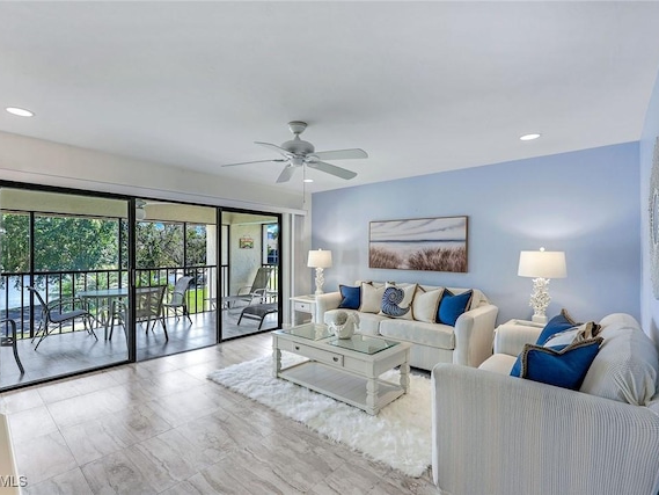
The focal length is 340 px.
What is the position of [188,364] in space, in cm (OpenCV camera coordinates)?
(-164, 135, 387)

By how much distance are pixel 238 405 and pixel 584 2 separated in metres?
3.33

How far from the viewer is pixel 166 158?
3691 mm

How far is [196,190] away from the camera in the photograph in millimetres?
4287

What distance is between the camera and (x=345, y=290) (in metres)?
4.84

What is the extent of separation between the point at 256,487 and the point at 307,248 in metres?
4.32

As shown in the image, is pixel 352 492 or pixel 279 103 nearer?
pixel 352 492

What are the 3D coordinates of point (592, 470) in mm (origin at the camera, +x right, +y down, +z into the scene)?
(1150, 976, 1535)

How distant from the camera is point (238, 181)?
189 inches

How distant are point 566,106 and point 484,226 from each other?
6.09ft

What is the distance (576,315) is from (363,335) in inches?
87.2

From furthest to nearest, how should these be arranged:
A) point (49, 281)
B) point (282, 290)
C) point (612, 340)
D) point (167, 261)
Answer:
point (282, 290), point (167, 261), point (49, 281), point (612, 340)

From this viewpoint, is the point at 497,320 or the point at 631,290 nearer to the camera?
the point at 631,290

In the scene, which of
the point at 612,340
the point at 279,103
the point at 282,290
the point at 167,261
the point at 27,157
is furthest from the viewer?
the point at 282,290

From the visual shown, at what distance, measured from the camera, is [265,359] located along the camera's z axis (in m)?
3.99

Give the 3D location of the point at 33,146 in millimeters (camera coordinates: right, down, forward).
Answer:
(-2692, -914, 2983)

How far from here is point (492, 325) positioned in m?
3.85

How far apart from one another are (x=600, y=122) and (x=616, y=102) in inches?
15.9

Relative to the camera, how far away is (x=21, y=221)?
3.32m

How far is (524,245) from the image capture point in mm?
3890

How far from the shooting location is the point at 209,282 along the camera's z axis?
5.35 metres

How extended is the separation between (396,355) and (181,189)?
313 centimetres

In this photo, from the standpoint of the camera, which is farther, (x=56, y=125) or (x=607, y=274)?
(x=607, y=274)
